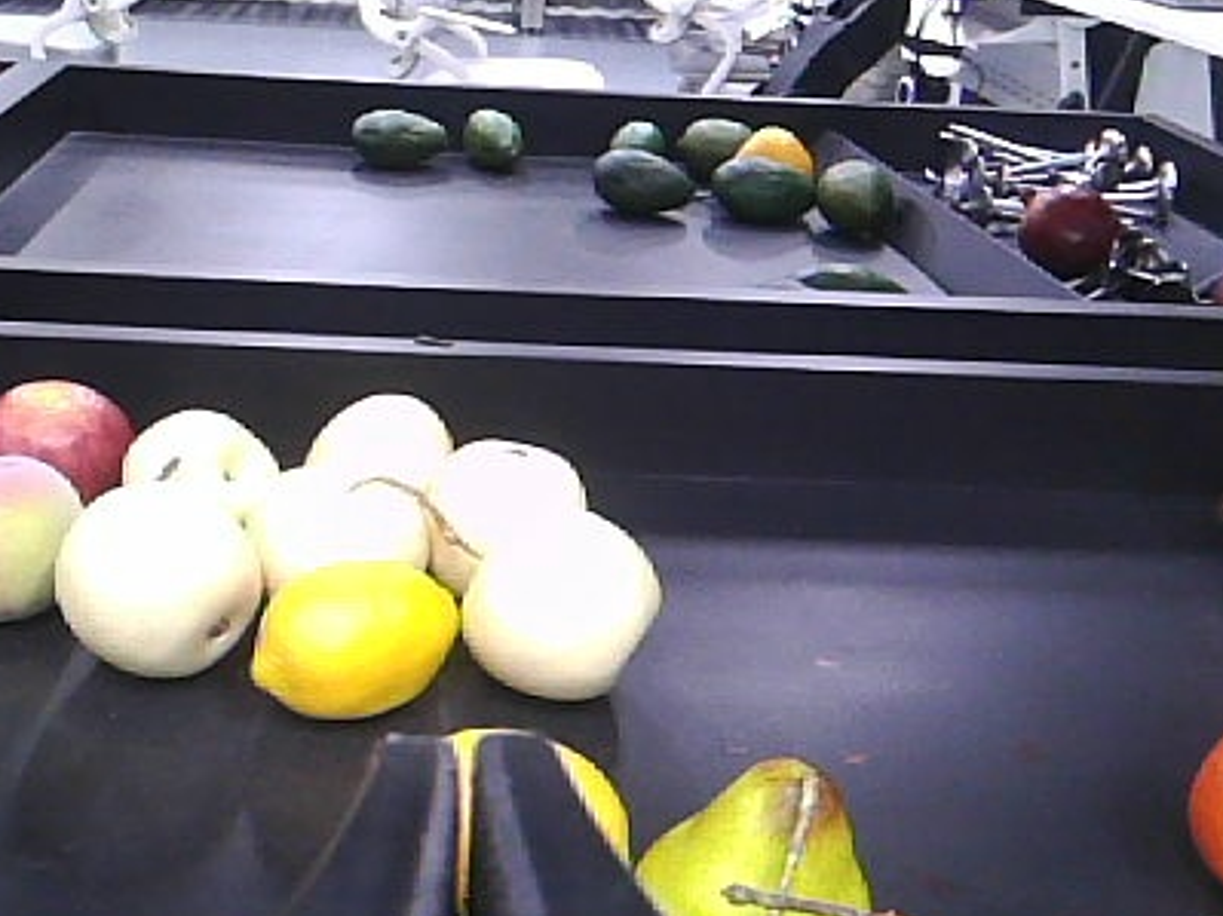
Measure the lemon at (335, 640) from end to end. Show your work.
Actual size ≈ 8.3 cm
Edges: (255, 640), (455, 640)
Size in pixels = 455 - 255 = 200 px
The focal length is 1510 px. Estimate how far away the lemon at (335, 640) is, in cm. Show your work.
Depth = focal length * actual size / size in pixels = 1510 * 8.3 / 200 = 62.7 cm
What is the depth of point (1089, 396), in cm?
86.1
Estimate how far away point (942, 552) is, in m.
0.80
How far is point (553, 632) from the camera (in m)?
0.61
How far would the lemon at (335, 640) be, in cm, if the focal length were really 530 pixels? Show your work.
Depth = focal length * actual size / size in pixels = 530 * 8.3 / 200 = 22.0 cm
